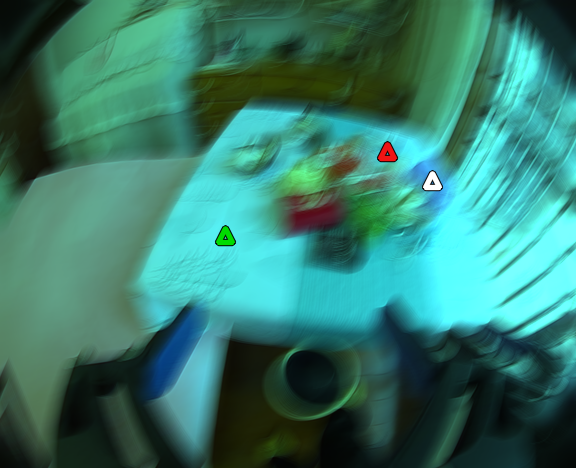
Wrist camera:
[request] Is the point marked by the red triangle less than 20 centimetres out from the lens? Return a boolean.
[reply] False
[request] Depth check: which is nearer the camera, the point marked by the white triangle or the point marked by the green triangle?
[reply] The point marked by the green triangle.
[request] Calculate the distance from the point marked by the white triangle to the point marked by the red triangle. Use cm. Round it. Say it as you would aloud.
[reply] Seventeen centimetres.
